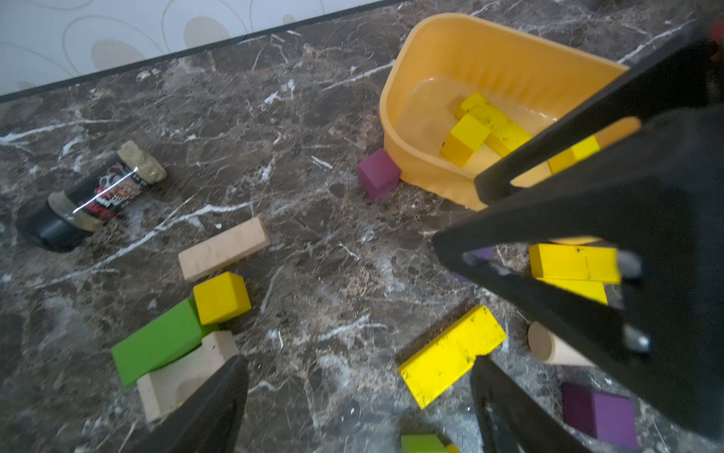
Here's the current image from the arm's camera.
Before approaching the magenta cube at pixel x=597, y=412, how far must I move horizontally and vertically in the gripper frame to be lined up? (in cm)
right by 17.1 centimeters, then down by 10.7 centimeters
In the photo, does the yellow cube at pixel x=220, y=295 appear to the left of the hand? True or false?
true
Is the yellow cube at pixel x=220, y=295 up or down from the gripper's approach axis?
down
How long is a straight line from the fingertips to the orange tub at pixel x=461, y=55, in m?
0.307 meters
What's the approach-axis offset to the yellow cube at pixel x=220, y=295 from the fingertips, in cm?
9.5 centimeters
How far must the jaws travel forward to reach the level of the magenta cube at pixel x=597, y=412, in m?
0.043 meters
